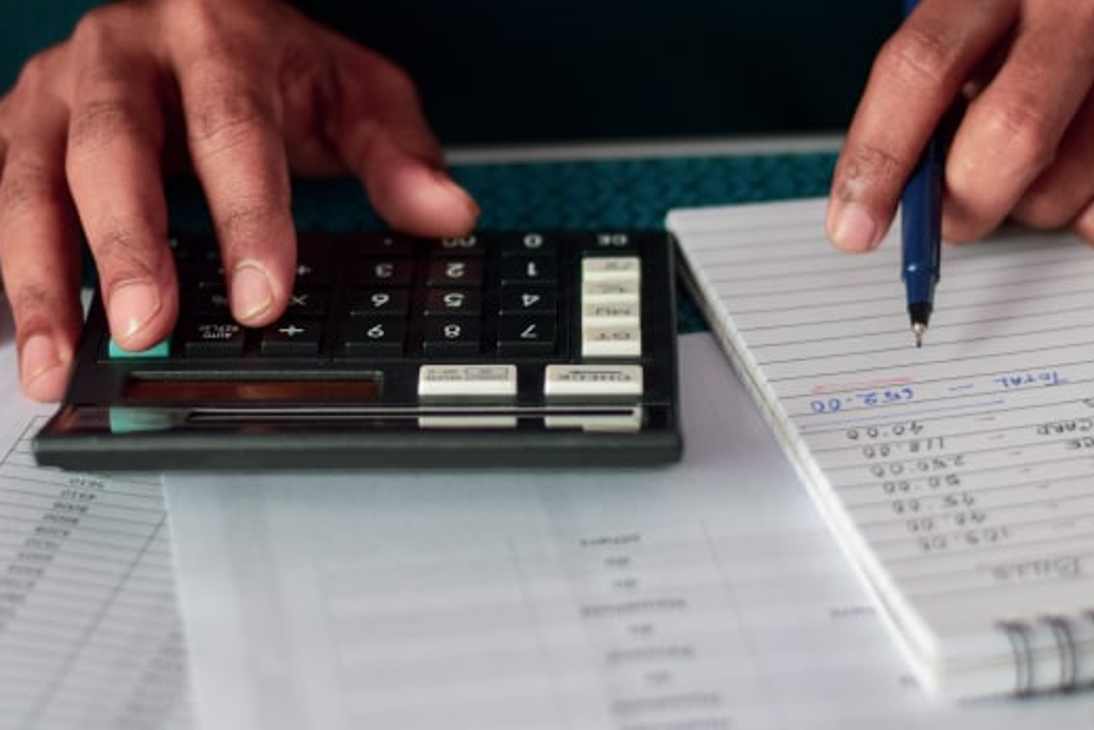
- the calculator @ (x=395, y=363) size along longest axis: 161 mm.
